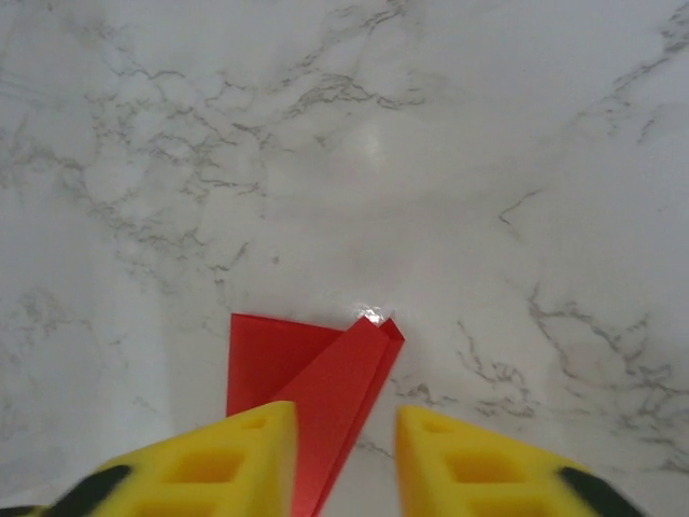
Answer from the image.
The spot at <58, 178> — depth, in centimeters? It's roughly 32.3 centimeters from the lens.
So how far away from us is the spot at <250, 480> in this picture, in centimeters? Roughly 6.0 centimeters from the viewpoint.
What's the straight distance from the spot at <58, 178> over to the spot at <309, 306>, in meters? I'd say 0.265 meters.
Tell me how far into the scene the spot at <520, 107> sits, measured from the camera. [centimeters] Estimated at 13.2 centimeters.
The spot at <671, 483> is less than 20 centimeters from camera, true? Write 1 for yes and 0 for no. 1
